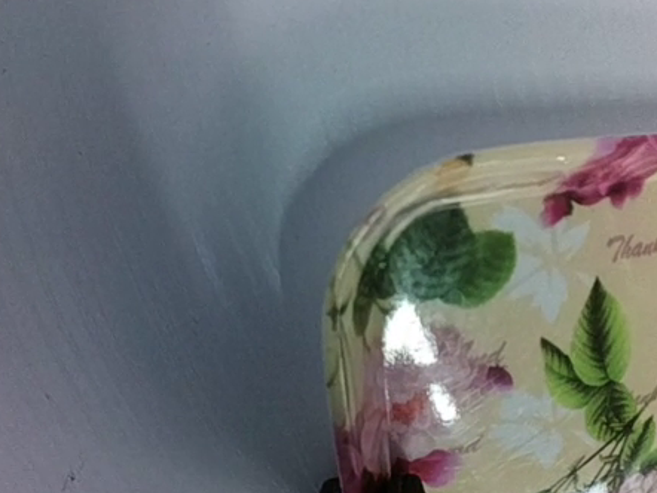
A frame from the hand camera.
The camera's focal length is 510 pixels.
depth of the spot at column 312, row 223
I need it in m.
It's 0.080 meters away.
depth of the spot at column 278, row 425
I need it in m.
It's 0.089 meters away.
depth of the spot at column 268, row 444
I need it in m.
It's 0.089 meters away.
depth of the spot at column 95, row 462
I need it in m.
It's 0.086 meters away.
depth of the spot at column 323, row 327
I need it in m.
It's 0.084 meters away.
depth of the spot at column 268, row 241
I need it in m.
It's 0.080 meters away.
